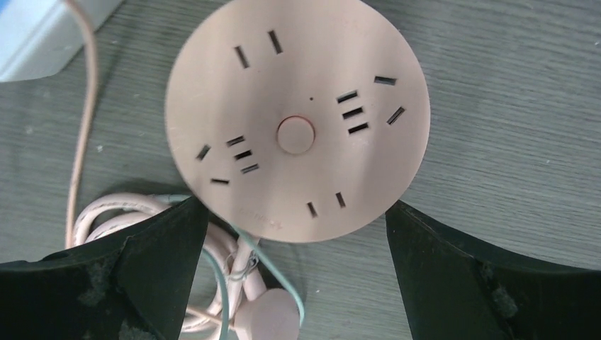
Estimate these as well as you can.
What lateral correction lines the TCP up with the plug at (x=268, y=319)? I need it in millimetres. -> left 15 mm
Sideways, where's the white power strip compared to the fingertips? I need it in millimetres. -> left 89 mm
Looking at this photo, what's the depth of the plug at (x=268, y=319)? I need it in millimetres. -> 167 mm
